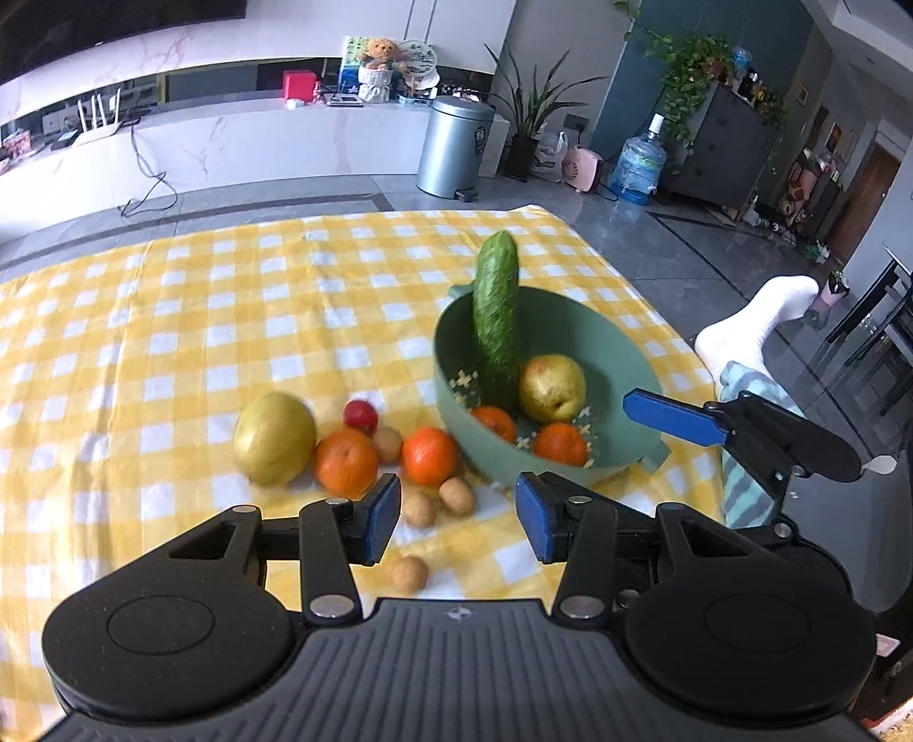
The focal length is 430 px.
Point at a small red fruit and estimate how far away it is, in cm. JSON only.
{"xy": [361, 415], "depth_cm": 32.6}
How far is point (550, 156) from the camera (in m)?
1.96
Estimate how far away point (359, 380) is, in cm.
37.5
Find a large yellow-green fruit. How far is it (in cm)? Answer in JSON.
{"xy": [275, 437], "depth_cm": 26.1}
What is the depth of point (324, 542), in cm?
8.1
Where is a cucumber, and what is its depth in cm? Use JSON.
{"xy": [497, 320], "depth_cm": 34.2}
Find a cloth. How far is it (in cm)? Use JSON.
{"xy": [172, 320], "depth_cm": 36.7}
